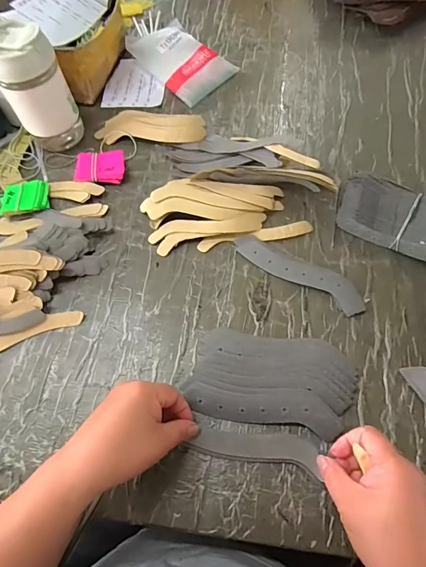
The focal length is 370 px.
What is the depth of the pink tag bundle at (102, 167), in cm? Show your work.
Endpoints: (75, 167), (125, 167)
Real span ~ 7.3 cm
Apparent span = 125 - 75 = 50 px
Depth = focal length * real span / apparent span = 370 * 7.3 / 50 = 54.0 cm
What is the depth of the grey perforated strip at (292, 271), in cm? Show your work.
Endpoints: (237, 238), (366, 307)
Real span ~ 17.9 cm
Apparent span = sqrt((366 - 237)**2 + (307 - 238)**2) = 146 px
Depth = focal length * real span / apparent span = 370 * 17.9 / 146 = 45.4 cm
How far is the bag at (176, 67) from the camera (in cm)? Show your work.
Endpoints: (127, 37), (202, 100)
Real span ~ 16.4 cm
Apparent span = sqrt((202 - 127)**2 + (100 - 37)**2) = 98 px
Depth = focal length * real span / apparent span = 370 * 16.4 / 98 = 61.9 cm
